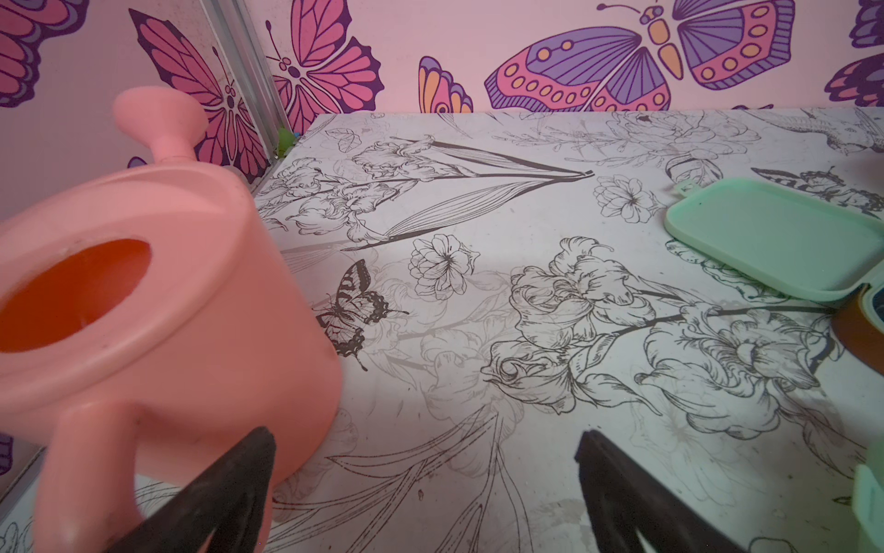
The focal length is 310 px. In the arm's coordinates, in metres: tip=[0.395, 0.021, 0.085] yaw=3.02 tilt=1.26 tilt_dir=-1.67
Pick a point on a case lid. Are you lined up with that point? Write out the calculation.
Case lid: at (774, 239)
Spot straight below the gripper: (436, 501)
Offset right in the image ≈ 0.256 m
Offset up in the image ≈ 0.147 m
Image right, in the arm's axes = (cos(yaw), sin(yaw)) = (cos(3.02), sin(3.02)) = (-0.993, 0.121)
Image up, in the arm's axes = (-sin(yaw), cos(yaw)) = (-0.121, -0.993)
Move = offset right · image right + offset up · image up = 0.256 · (-0.993, 0.121) + 0.147 · (-0.121, -0.993) = (-0.272, -0.115) m
New position = tip + move = (0.395, 0.021) + (-0.272, -0.115) = (0.123, -0.094) m
Length of the move = √((-0.272)² + (-0.115)²) = 0.295 m
Lined up (within 0.02 m)? 0.295 ≥ 0.02, so no
